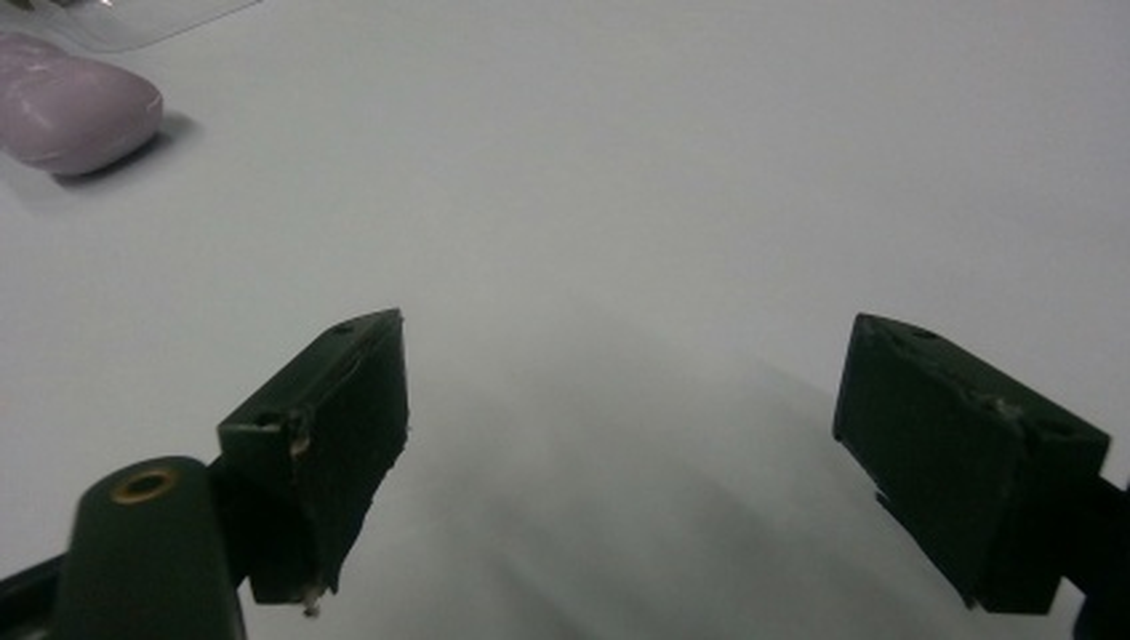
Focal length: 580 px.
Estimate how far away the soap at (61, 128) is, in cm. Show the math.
Real size ≈ 4.3 cm
Edge pixels: (46, 172), (87, 59)
Size in pixels = √((87 − 46)² + (172 − 59)²) = 120 px
Distance from the camera = focal length × real size / size in pixels = 580 × 4.3 / 120 = 20.8 cm
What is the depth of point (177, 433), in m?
0.14
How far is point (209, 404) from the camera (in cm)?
14.9
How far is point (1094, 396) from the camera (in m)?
0.14
